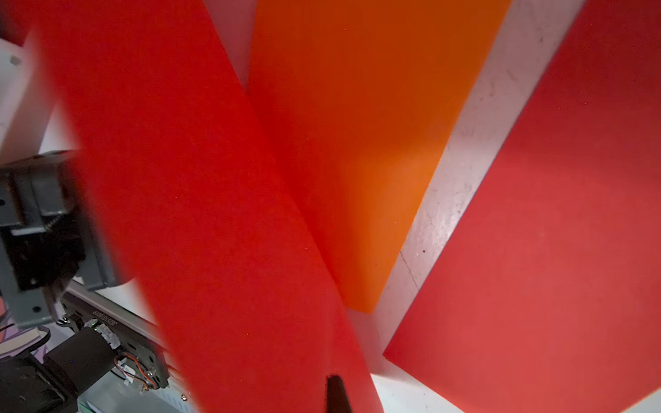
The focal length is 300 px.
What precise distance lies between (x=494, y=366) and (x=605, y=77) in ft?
0.459

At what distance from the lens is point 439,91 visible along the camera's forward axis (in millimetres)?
130

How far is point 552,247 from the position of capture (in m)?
0.132

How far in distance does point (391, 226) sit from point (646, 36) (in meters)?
0.113

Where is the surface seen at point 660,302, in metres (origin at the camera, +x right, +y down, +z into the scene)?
(0.136, 0.037, 0.121)

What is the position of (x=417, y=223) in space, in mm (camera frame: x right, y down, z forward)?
(45, 8, 156)

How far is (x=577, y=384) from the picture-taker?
148 millimetres

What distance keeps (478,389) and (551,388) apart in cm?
3.8

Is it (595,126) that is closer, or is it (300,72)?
(595,126)

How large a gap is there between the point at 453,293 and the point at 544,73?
10.3cm

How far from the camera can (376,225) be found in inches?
6.58

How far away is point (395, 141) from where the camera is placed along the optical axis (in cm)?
14.6

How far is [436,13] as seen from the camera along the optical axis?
121 mm

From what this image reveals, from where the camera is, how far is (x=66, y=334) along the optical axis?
1.403ft

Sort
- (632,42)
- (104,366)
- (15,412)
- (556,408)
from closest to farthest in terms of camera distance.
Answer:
(632,42) → (556,408) → (15,412) → (104,366)

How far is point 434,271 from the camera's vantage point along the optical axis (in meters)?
0.162

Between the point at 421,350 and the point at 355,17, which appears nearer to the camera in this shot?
the point at 355,17
